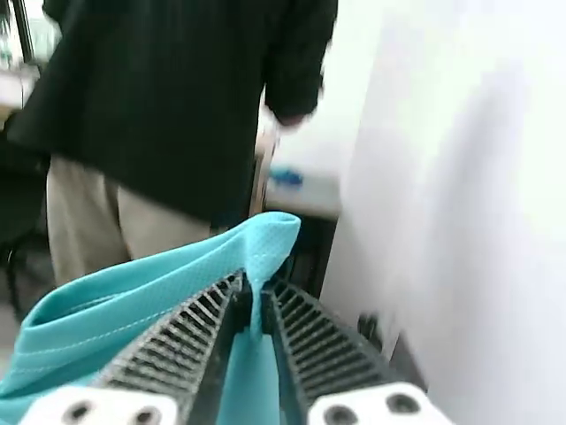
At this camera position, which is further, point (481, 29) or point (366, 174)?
point (366, 174)

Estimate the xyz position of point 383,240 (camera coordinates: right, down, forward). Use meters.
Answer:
(0.355, 0.113, 1.359)

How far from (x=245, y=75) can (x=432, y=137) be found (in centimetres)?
63.2

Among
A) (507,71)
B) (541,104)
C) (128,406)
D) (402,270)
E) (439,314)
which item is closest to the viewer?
(128,406)

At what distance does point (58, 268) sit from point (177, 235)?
0.944 feet

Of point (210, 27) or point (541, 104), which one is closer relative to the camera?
point (210, 27)

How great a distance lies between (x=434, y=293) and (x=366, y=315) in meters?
0.459

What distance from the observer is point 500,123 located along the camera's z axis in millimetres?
847

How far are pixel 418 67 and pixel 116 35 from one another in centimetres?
87.9

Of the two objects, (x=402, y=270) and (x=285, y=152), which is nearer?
(x=402, y=270)

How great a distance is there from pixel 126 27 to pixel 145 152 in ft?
0.659

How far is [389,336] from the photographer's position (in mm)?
1288

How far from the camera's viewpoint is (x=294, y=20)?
0.698m

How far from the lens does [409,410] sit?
0.074 metres

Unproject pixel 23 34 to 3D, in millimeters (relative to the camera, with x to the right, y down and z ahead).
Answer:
(-1169, -792, 1839)

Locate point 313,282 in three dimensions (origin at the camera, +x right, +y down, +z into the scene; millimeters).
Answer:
(129, 276, 1476)

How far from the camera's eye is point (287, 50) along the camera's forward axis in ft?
2.363

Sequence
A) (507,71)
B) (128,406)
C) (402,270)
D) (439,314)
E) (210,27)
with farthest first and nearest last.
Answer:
(402,270) > (439,314) > (507,71) > (210,27) > (128,406)

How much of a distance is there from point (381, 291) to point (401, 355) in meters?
0.220

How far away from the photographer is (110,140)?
2.232 ft

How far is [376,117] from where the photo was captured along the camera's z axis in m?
1.442

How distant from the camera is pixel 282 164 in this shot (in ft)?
5.391

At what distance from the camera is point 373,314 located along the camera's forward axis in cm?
140.5
